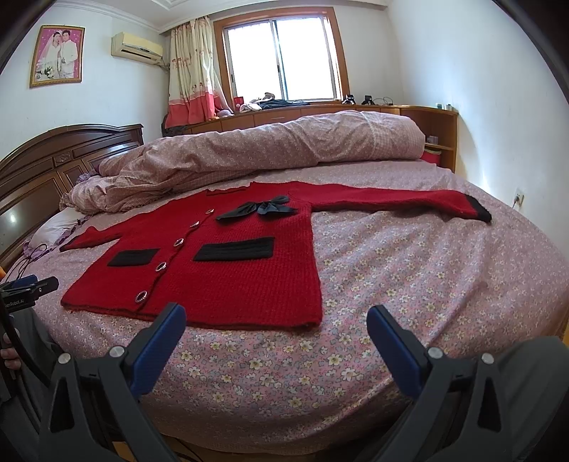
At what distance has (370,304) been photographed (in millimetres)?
193

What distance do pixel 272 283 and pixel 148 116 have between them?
2.499 m

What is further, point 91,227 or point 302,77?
point 302,77

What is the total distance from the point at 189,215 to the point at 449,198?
549 millimetres

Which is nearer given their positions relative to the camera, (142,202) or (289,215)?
(289,215)

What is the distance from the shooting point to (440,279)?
0.629ft

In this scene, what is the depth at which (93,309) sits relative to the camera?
0.740ft

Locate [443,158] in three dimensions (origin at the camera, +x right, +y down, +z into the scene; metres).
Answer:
(1.427, -0.708, 1.308)

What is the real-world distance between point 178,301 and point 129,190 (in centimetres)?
64.2

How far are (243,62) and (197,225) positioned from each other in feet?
9.182

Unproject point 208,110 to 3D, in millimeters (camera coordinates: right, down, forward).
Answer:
(-735, -1486, 2037)

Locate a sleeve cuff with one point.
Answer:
(479, 208)

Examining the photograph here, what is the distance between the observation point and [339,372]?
0.475ft

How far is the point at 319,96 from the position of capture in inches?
85.86

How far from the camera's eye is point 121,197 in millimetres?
652

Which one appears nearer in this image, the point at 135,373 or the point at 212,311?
the point at 135,373

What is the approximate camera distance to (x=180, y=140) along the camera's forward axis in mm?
663

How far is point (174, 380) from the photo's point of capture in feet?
0.499
